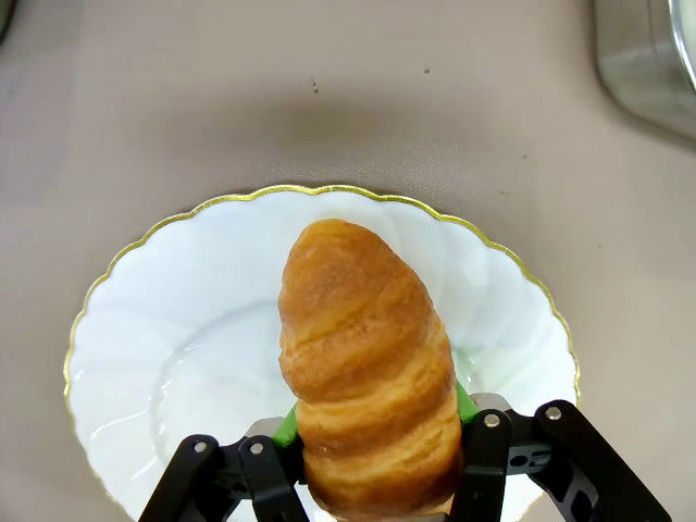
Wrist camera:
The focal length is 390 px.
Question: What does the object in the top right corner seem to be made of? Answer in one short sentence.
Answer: It seems to be made of shiny, silvery metal.

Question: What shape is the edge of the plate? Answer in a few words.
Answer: Rounded with a scalloped edge

Question: What distance separates the bread located at (364, 348) from the camera? Roughly is fine.
Answer: 91 millimetres

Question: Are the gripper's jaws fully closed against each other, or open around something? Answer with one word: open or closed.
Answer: Open

